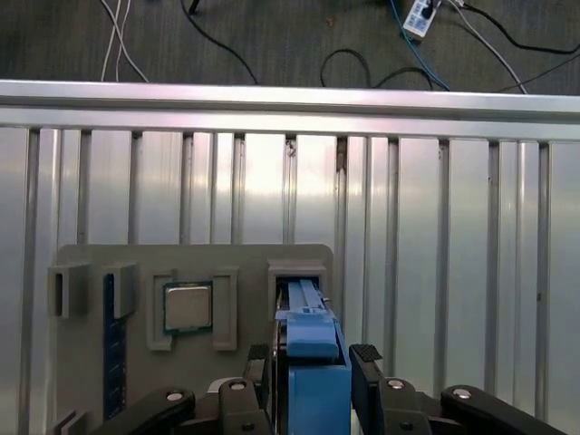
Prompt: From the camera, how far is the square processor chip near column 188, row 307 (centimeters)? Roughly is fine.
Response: About 26cm.

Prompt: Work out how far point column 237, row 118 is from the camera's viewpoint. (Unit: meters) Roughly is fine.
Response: About 0.28m.

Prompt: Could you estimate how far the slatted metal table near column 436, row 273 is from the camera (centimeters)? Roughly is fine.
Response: About 28cm.

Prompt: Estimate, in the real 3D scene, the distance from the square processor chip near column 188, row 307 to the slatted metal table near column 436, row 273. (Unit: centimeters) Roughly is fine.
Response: About 19cm.

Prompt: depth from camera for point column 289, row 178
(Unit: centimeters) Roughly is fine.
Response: About 28cm.

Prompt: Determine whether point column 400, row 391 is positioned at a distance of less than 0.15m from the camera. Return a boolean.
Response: True

